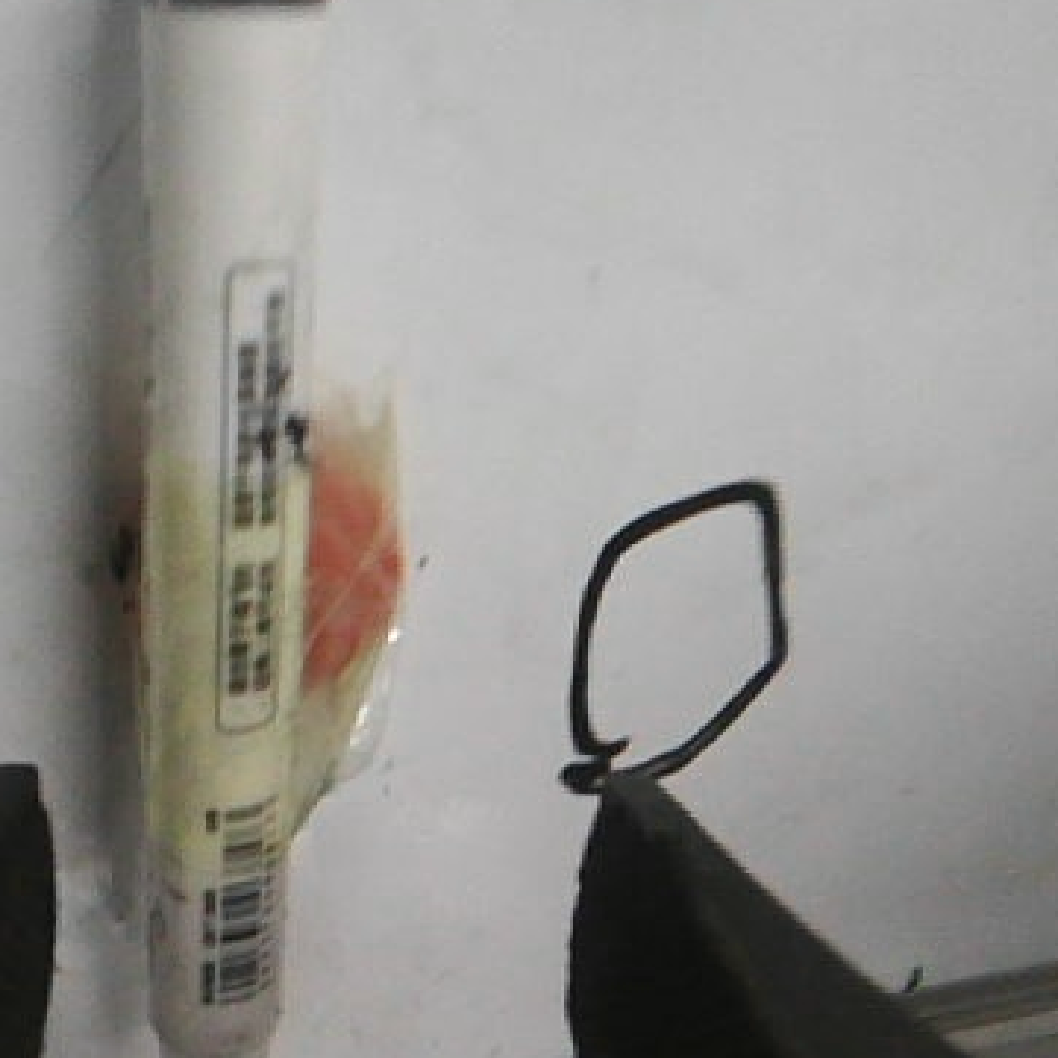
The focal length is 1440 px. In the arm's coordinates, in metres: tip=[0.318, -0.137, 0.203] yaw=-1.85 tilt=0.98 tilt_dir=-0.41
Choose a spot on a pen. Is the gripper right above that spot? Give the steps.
Pen: pixel (233, 492)
Spot straight below the gripper: (221, 1022)
Error right in the image ~ -0.009 m
Error up in the image ~ 0.033 m
Image right, in the arm's axes = (cos(yaw), sin(yaw)) = (cos(-1.85), sin(-1.85)) = (-0.276, -0.961)
Image up, in the arm's axes = (-sin(yaw), cos(yaw)) = (0.961, -0.276)
Move = error right * image right + error up * image up = -0.009 * (-0.276, -0.961) + 0.033 * (0.961, -0.276) = (0.034, 0.000) m
Goal = tip + move = (0.318, -0.137) + (0.034, 0.000) = (0.352, -0.137) m
Distance to move = sqrt(0.034**2 + 0.000**2) = 0.034 m
Lined up (within 0.02 m)? 0.034 >= 0.02, so no
